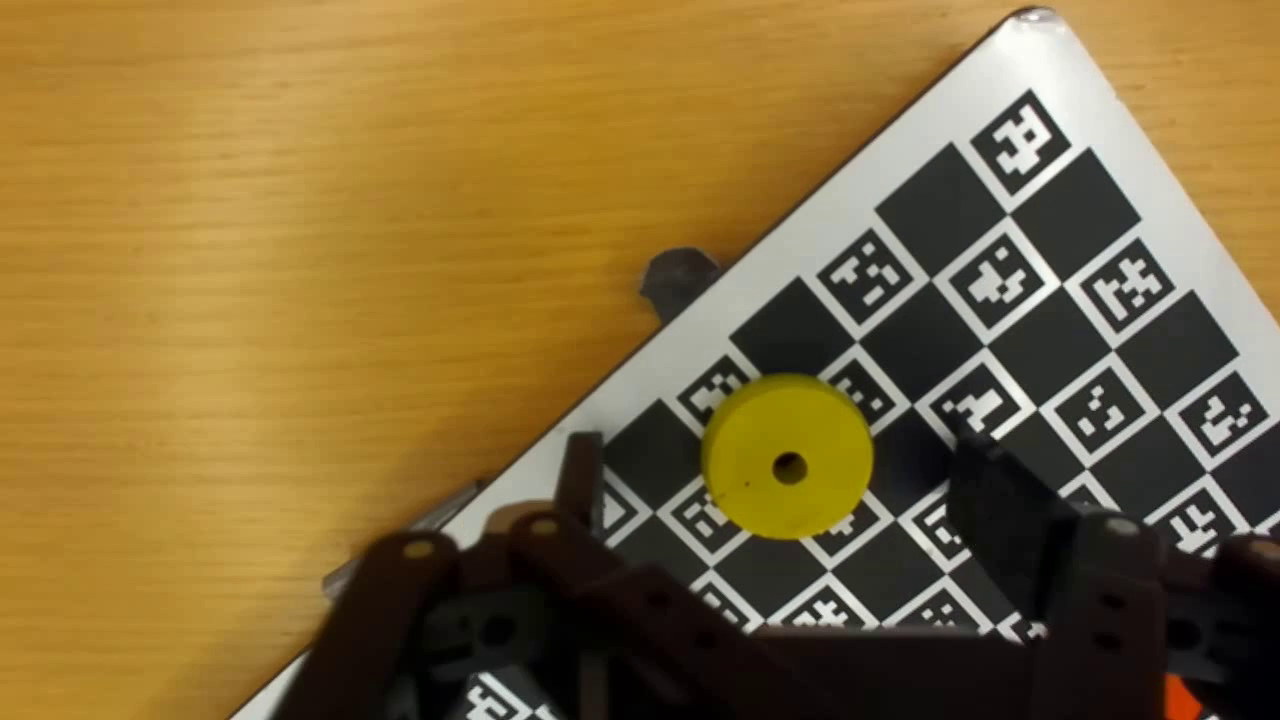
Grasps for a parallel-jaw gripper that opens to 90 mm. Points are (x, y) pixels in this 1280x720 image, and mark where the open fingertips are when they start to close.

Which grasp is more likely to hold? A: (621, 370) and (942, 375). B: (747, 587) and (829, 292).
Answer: B

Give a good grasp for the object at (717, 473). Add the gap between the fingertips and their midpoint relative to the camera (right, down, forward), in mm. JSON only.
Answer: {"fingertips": [[661, 504], [904, 388]], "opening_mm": 60, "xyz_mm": [31, 19, 164]}

